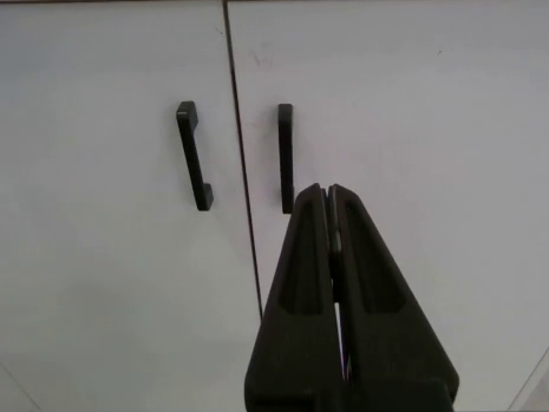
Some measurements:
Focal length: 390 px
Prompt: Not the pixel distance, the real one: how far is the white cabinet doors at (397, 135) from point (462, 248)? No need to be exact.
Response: That's roughly 18 centimetres.

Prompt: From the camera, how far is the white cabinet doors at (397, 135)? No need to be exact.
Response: It's 34 centimetres away.

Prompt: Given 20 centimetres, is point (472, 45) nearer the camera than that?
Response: No.

